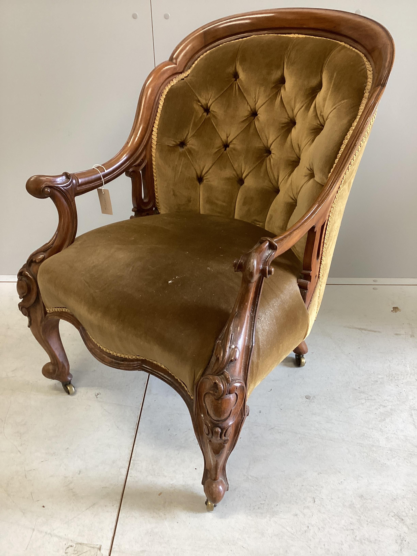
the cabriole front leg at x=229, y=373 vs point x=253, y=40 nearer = cabriole front leg at x=229, y=373
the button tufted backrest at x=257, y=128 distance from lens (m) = 1.5
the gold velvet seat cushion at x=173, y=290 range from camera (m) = 1.2
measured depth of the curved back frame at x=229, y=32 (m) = 1.5
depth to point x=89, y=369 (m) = 1.6
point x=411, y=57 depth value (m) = 1.6
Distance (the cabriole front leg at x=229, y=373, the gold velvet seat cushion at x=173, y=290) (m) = 0.2
